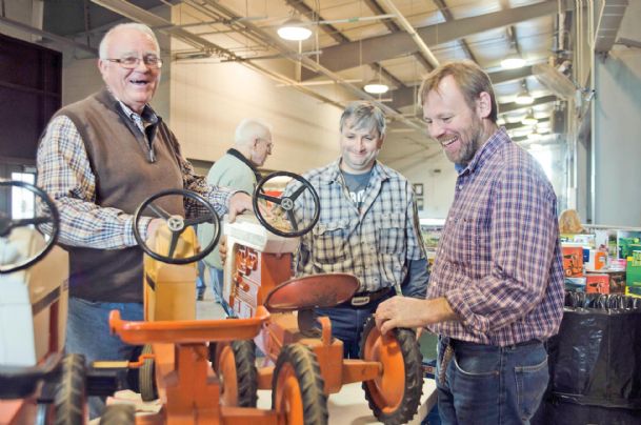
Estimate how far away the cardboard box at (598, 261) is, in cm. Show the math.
Endpoints: (596, 249), (596, 270)
True size ~ 12.7 cm
Apparent size = 270 - 249 = 21 px
Focal length ~ 600 px
Distance from the camera = focal length * true size / apparent size = 600 * 12.7 / 21 = 362.9 cm
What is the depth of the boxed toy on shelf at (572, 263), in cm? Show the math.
Endpoints: (572, 245), (572, 277)
True size ~ 18.5 cm
Apparent size = 277 - 245 = 32 px
Distance from the camera = focal length * true size / apparent size = 600 * 18.5 / 32 = 346.9 cm
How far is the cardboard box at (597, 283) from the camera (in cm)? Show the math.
Endpoints: (585, 283), (610, 283)
True size ~ 13.9 cm
Apparent size = 610 - 585 = 25 px
Distance from the camera = focal length * true size / apparent size = 600 * 13.9 / 25 = 333.6 cm
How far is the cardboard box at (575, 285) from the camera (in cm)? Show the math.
Endpoints: (564, 284), (585, 284)
True size ~ 11.6 cm
Apparent size = 585 - 564 = 21 px
Distance from the camera = focal length * true size / apparent size = 600 * 11.6 / 21 = 331.4 cm
